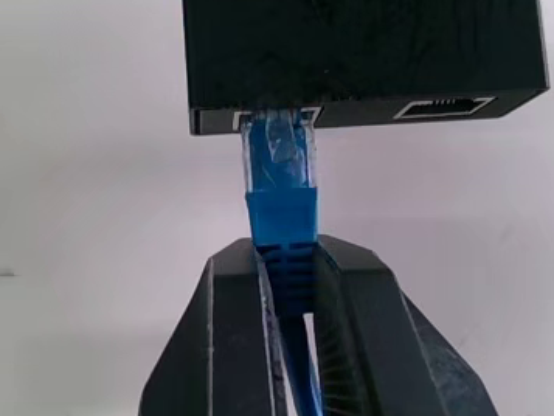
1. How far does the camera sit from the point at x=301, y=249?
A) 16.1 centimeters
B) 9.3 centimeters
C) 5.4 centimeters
B)
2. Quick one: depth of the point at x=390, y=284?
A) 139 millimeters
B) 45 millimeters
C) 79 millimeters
C)
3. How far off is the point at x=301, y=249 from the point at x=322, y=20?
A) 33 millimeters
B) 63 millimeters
A)
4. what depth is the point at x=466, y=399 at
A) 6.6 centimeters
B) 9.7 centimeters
A)
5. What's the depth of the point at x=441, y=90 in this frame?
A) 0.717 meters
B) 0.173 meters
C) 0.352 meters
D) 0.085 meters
D)
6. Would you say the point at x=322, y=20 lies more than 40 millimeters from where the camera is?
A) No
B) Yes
B)
